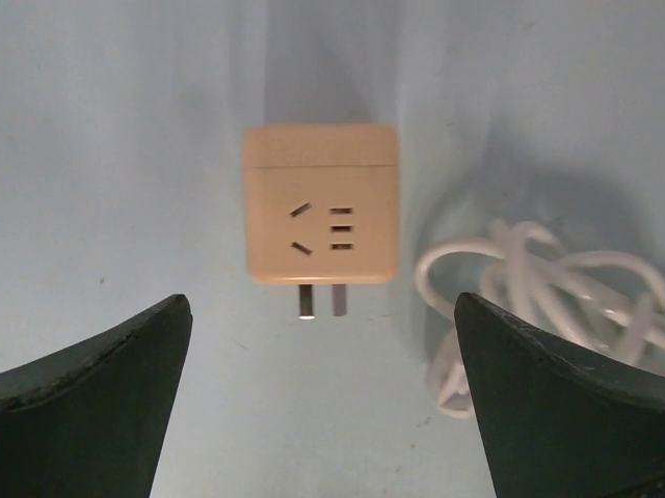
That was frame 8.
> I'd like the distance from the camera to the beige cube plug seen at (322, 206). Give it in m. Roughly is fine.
0.16
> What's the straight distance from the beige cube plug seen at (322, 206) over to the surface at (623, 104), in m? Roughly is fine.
0.16
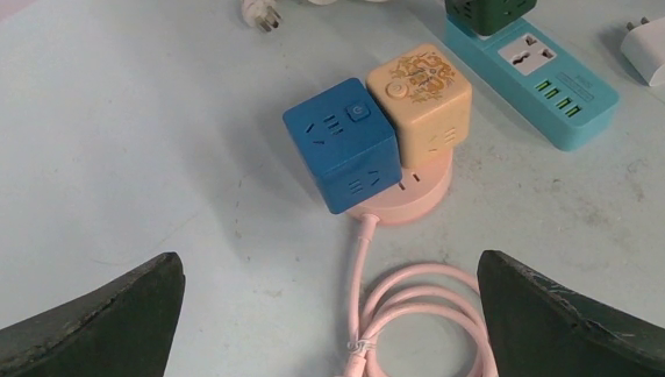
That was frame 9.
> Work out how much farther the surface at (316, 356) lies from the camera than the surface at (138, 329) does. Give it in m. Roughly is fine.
0.23
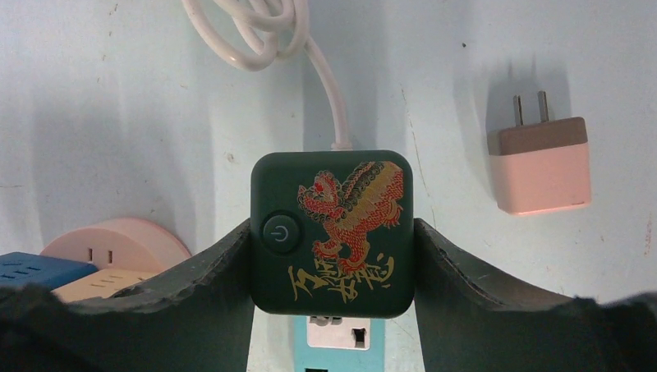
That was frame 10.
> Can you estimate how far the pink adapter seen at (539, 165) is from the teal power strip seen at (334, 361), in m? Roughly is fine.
0.14
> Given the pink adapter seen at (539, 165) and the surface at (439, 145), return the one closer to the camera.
pink adapter seen at (539, 165)
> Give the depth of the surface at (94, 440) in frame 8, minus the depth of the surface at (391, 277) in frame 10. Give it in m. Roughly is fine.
-0.03
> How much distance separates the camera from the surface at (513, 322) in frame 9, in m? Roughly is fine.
0.12
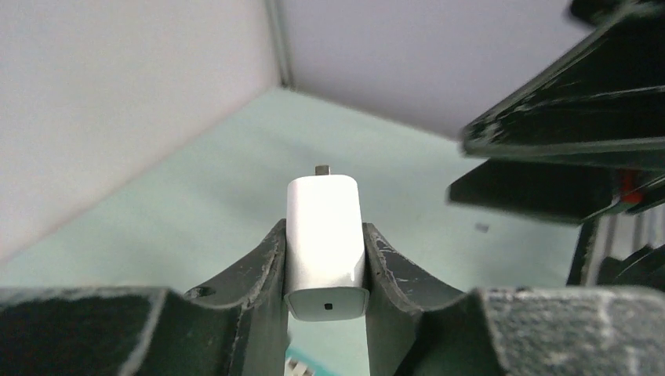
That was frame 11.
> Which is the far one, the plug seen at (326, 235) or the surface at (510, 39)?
surface at (510, 39)
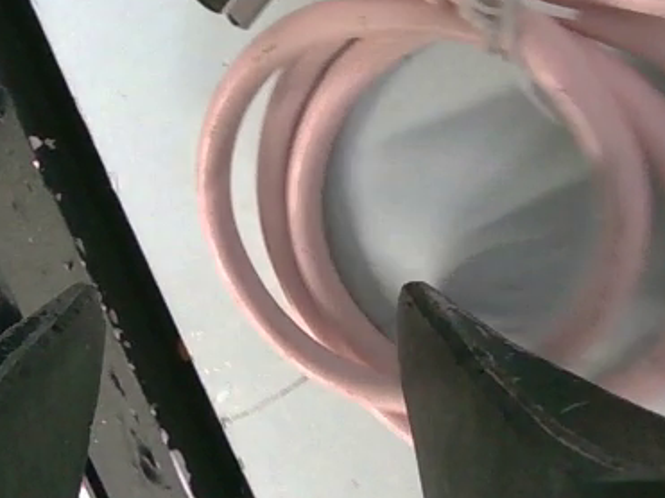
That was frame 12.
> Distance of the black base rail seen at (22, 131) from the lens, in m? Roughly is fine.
0.19
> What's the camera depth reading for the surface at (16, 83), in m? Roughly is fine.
0.19
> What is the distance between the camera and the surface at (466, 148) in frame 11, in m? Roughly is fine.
0.14
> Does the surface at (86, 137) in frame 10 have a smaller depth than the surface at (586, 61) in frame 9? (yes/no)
Yes.
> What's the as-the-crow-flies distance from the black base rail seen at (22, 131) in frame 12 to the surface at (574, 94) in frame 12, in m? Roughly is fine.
0.14
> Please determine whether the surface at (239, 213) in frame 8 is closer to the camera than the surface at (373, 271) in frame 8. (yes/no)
No.
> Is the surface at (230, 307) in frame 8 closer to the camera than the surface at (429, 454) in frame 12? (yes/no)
No.
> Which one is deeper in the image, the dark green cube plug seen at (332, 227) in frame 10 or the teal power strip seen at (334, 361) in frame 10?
teal power strip
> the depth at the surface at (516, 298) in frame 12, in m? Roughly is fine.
0.15
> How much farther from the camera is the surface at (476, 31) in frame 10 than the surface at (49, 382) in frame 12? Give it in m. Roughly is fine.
0.07
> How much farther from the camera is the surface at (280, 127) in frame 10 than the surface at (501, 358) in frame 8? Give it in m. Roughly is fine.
0.09
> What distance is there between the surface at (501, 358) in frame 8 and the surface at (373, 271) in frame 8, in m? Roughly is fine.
0.06
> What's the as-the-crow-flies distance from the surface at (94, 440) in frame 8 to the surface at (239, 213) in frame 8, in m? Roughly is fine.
0.14
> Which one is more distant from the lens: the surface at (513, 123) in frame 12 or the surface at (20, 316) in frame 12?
surface at (20, 316) in frame 12
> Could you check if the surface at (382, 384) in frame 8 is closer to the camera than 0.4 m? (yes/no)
Yes.
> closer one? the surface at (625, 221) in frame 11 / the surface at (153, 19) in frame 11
surface at (625, 221) in frame 11
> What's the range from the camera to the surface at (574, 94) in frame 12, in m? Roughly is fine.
0.11
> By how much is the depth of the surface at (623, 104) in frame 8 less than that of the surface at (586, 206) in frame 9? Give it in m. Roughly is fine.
0.16
